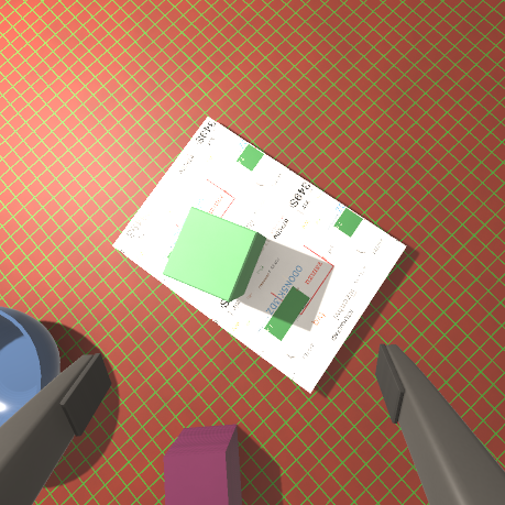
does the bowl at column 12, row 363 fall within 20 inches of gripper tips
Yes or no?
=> yes
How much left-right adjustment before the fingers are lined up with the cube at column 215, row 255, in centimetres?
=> About 3.3 centimetres to the left, I think.
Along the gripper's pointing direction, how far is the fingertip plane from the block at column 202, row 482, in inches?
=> Still 1.7 inches.
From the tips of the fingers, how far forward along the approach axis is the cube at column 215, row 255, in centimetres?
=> 10.4 centimetres more.
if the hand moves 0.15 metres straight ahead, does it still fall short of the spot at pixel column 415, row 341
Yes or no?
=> no
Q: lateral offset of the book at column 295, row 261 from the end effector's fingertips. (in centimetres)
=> 2.9 centimetres to the right.
